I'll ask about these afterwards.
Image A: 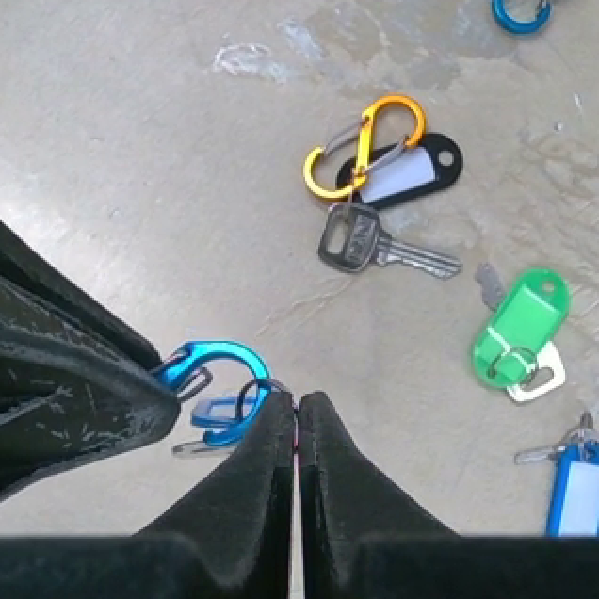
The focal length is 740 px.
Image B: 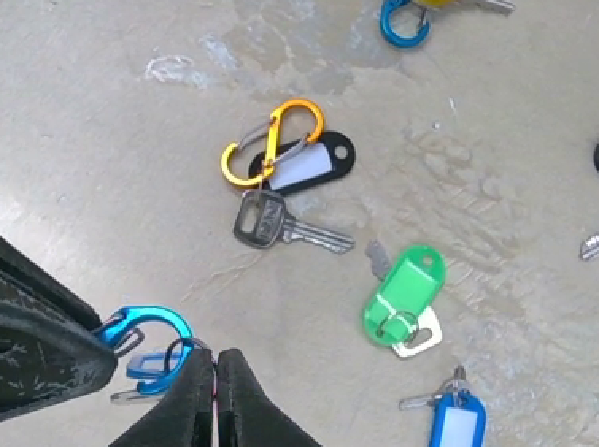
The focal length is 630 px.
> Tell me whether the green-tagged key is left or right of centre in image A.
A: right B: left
A
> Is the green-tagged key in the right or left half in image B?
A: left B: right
B
